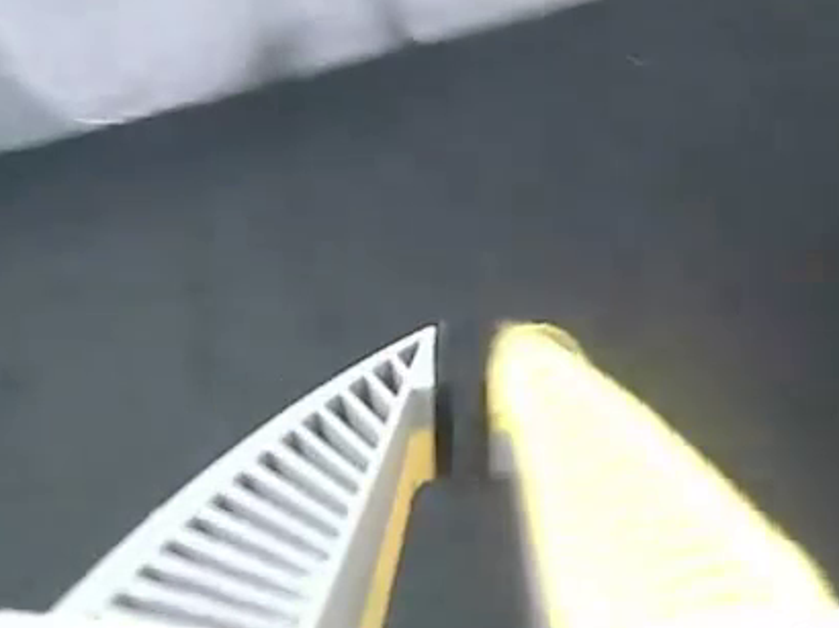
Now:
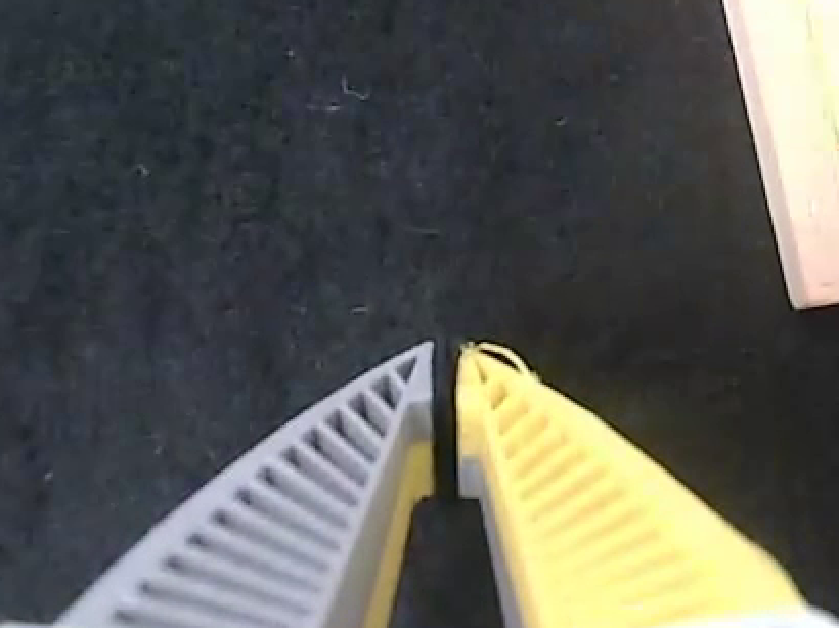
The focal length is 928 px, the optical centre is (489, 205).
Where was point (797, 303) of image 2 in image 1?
out of view
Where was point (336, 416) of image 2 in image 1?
on the gripper
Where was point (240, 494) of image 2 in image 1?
on the gripper
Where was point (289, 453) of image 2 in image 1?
on the gripper
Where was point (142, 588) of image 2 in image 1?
on the gripper
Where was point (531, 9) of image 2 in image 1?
out of view
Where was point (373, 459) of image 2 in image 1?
on the gripper
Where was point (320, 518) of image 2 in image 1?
on the gripper
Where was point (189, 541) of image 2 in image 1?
on the gripper
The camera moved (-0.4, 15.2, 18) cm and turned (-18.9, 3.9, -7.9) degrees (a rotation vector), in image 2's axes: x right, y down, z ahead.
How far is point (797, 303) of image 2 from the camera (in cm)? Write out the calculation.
In image 1: out of view, so can't triangulate
Depth by eye ≈ 13.5 cm
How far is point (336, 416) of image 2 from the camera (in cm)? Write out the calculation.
In image 1: it moves with the camera, so can't triangulate
Depth by eye ≈ 11.0 cm
